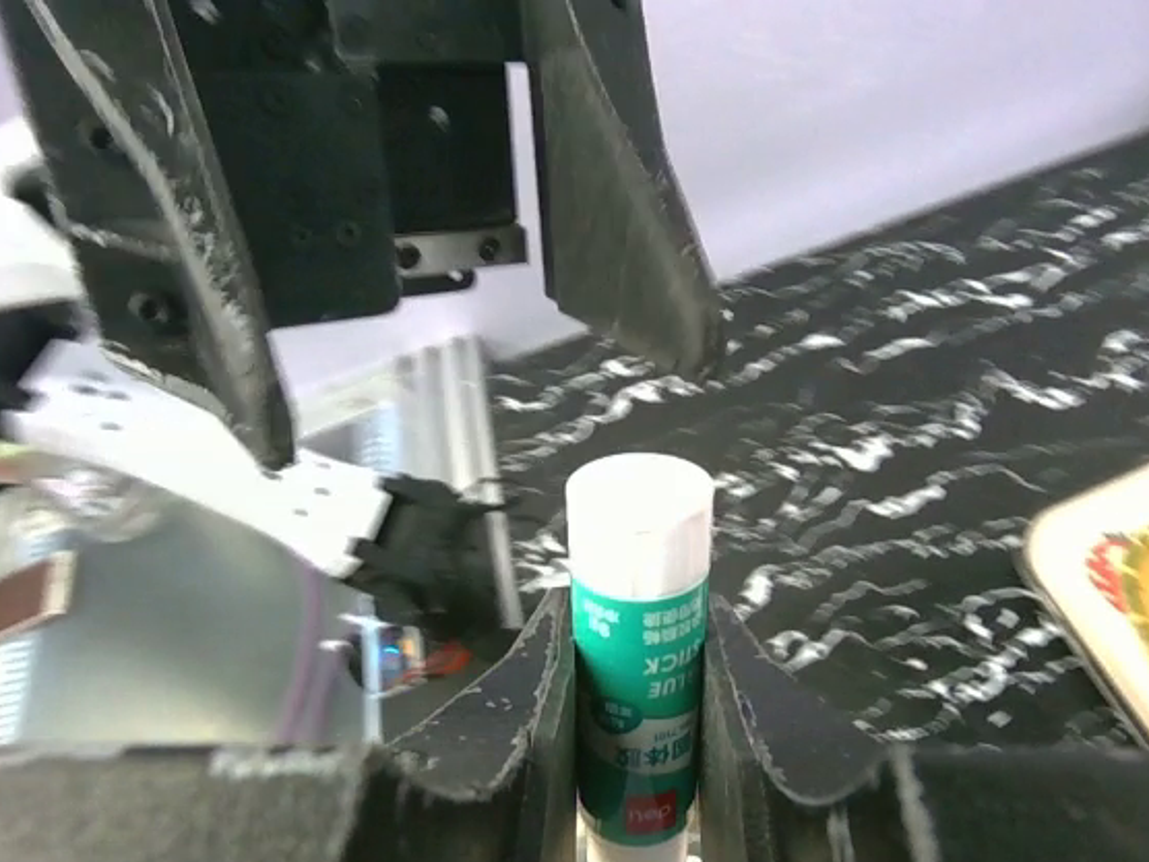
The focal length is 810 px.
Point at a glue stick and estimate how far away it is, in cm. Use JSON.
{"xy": [635, 507], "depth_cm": 10.2}
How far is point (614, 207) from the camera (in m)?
0.147
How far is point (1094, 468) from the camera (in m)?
0.577
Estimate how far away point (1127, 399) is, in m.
0.599
